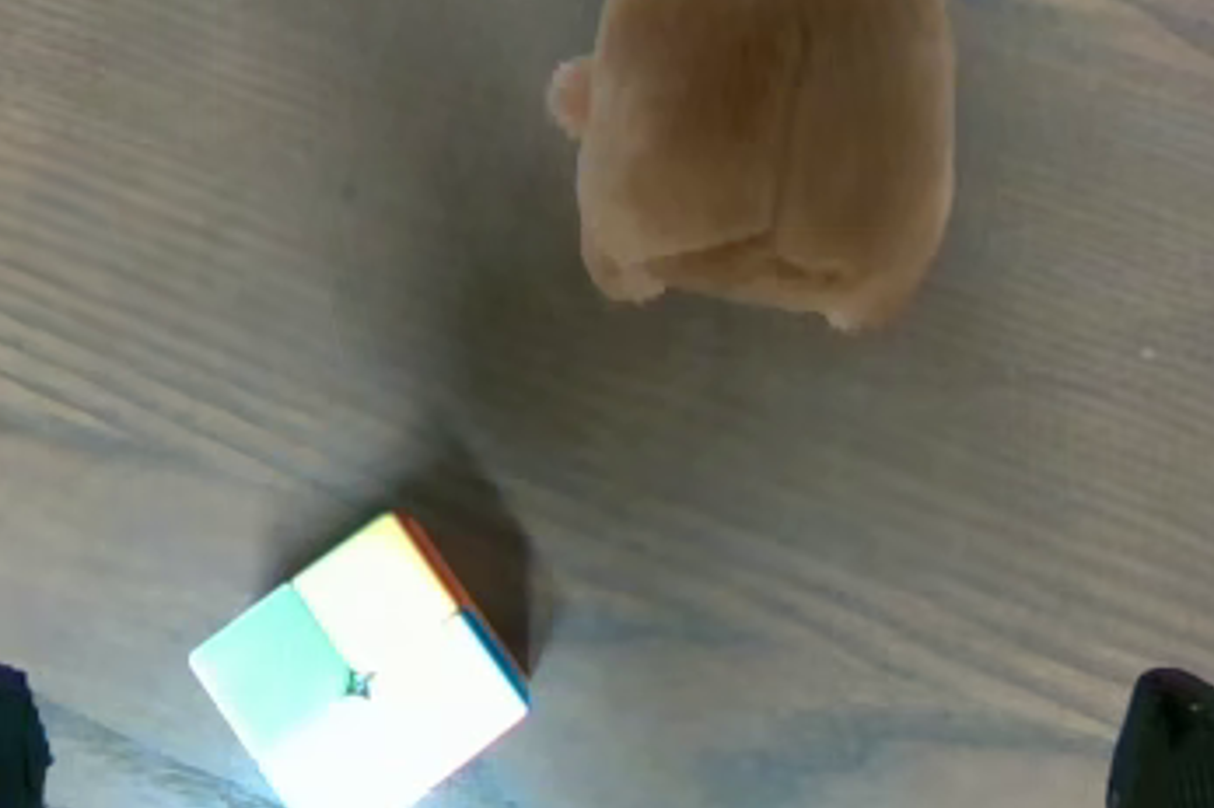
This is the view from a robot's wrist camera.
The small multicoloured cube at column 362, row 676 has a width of 5.1 centimetres.
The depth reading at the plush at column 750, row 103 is 22.7 centimetres.
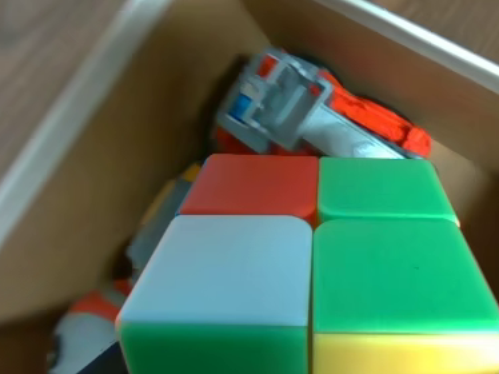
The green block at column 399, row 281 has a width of 2.5 centimetres.
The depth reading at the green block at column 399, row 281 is 6.3 centimetres.
